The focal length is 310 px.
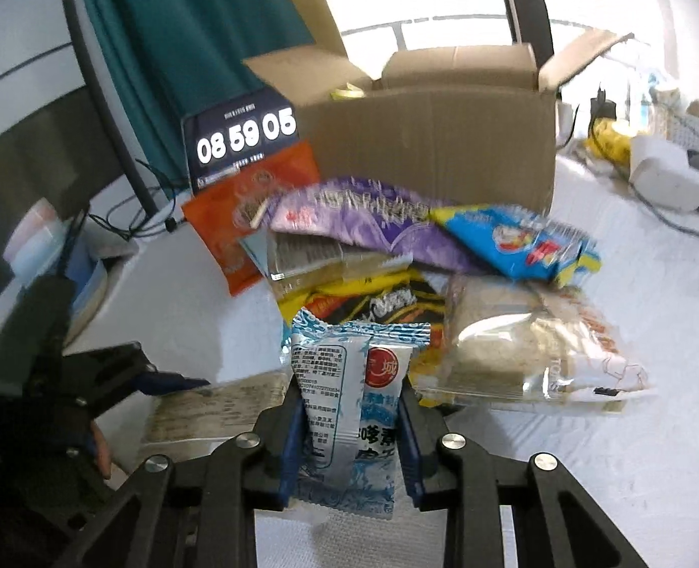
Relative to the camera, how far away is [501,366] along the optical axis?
9.5cm

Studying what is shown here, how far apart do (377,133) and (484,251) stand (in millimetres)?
166

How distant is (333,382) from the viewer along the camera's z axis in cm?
9.4

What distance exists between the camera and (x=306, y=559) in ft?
0.36

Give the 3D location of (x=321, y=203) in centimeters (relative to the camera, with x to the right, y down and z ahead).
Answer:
(-2.1, -6.0, 22.8)

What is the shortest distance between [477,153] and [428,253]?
116 mm

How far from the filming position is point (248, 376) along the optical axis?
0.20 m

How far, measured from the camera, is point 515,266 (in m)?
0.17

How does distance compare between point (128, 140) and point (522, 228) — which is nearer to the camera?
point (522, 228)

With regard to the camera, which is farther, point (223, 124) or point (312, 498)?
point (223, 124)

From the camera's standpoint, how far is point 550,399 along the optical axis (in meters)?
0.09

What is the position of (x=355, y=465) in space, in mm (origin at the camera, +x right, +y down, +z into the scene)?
(2, 60, 90)

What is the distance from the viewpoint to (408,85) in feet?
1.42

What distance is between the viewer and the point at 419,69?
1.363ft

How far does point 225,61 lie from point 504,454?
67.8 cm

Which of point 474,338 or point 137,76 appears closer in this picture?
point 474,338

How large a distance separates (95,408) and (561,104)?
2.080 feet
